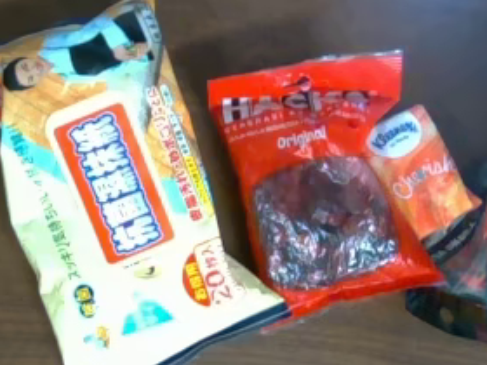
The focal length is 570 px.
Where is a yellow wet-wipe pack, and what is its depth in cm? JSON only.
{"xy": [148, 292], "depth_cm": 32.9}
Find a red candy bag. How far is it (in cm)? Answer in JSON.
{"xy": [341, 252], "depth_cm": 32.7}
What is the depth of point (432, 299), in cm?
35.7
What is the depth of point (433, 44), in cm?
38.7
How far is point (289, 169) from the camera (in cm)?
33.3
